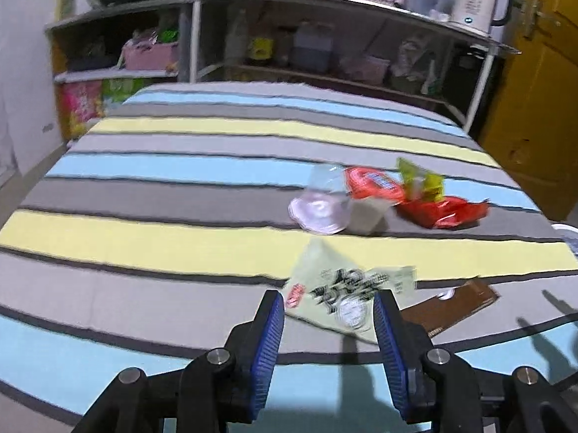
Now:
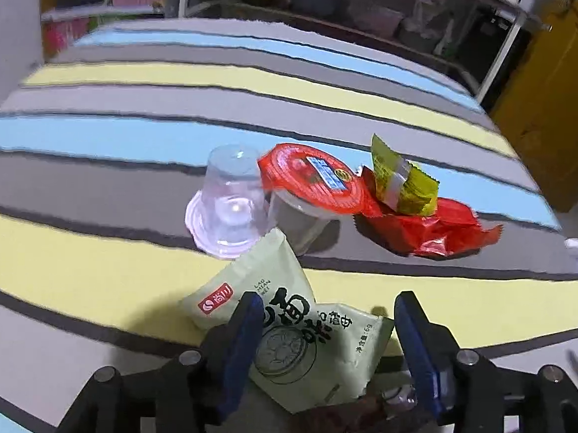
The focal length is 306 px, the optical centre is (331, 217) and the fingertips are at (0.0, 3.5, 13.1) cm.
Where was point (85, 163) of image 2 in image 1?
[193, 186]
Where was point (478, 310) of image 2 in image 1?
[483, 257]
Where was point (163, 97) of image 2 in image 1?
[234, 142]
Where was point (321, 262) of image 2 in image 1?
[381, 233]
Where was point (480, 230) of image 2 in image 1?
[474, 206]
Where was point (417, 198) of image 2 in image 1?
[432, 190]
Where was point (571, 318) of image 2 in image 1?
[558, 264]
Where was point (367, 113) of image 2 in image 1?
[384, 148]
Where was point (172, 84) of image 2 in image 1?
[237, 134]
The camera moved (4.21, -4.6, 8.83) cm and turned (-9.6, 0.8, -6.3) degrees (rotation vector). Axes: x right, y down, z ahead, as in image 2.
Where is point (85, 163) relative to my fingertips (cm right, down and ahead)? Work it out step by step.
In image 1: (193, 186)
Lens distortion: too large to triangulate
Estimated depth ≈ 14.6 cm
Right of the camera ≈ -15.7 cm
Down from the camera ≈ -3.5 cm
From the fingertips = (right, down, depth) − fingertips = (-15.7, -3.5, 14.6) − (0.0, 3.5, 13.1) = (-15.7, -7.0, 1.5) cm
Between the fingers? no
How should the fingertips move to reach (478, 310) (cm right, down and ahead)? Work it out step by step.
In image 1: (483, 257)
Lens distortion: noticeable, but triangulation still works here
Corrected for the turn = (483, 257) rotated by (9.6, -0.8, 6.3) degrees = (474, 221)
Disparity in y = 221 − 310 = -89 px
Pixels from centre = 221 − 217 = 4 px
Depth = (focal length × move down − pixels from centre × move ahead) / disparity = (306 × (-4.6) − 4 × 8.83) / (-89) = (-1407.6 − 35.32) / (-89) = -1442.92 / (-89) = 16.2 cm
Right of the camera ≈ 8.8 cm
Down from the camera ≈ 5.6 cm
From the fingertips = (right, down, depth) − fingertips = (8.8, 5.6, 16.2) − (0.0, 3.5, 13.1) = (8.8, 2.1, 3.1) cm
Between the fingers? no
